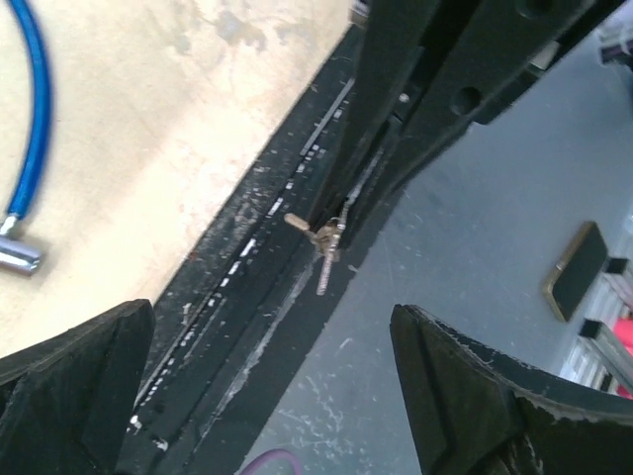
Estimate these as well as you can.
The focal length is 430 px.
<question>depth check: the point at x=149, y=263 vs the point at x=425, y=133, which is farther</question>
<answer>The point at x=149, y=263</answer>
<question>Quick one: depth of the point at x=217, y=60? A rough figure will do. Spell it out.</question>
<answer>Thirty-six centimetres</answer>
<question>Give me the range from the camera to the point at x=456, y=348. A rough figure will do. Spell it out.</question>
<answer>Ten centimetres</answer>
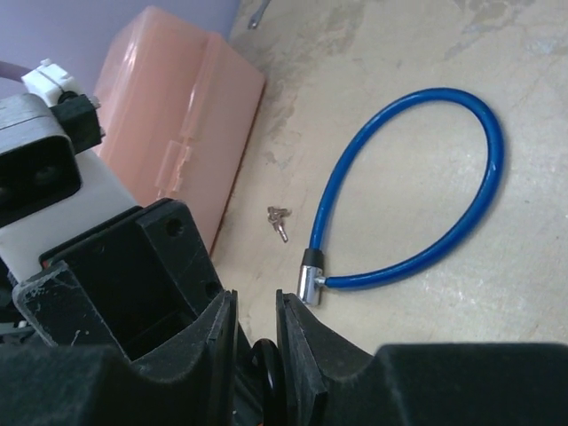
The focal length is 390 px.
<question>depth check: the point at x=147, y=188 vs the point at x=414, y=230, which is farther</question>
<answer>The point at x=147, y=188</answer>
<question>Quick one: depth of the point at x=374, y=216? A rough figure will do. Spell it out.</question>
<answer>Forty centimetres</answer>
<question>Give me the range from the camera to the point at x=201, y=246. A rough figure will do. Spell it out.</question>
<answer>Seventeen centimetres</answer>
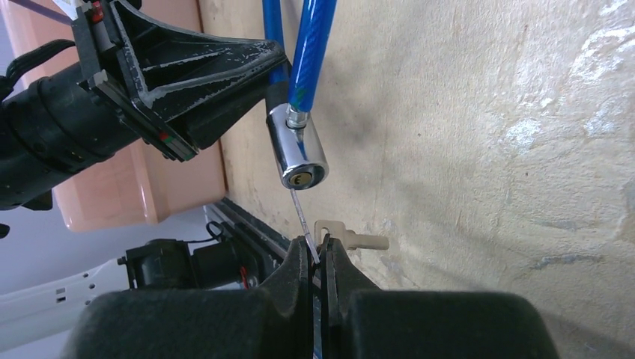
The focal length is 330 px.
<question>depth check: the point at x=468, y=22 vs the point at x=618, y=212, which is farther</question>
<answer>The point at x=468, y=22</answer>
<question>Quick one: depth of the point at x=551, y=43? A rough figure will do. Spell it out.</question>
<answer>Ten centimetres</answer>
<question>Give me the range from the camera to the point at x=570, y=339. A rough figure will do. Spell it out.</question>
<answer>Eleven centimetres</answer>
